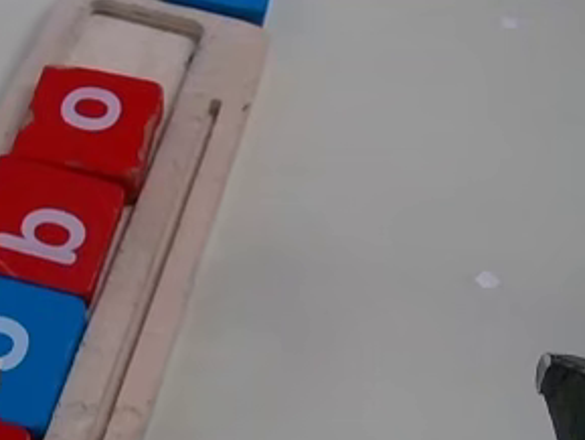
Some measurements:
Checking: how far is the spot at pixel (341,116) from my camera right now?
It's roughly 210 mm from the lens.

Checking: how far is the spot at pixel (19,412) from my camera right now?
It's roughly 143 mm from the lens.

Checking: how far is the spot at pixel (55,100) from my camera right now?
It's roughly 189 mm from the lens.

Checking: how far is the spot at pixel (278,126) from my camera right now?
It's roughly 204 mm from the lens.

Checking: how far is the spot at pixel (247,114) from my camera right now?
It's roughly 202 mm from the lens.

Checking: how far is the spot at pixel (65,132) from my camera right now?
It's roughly 184 mm from the lens.

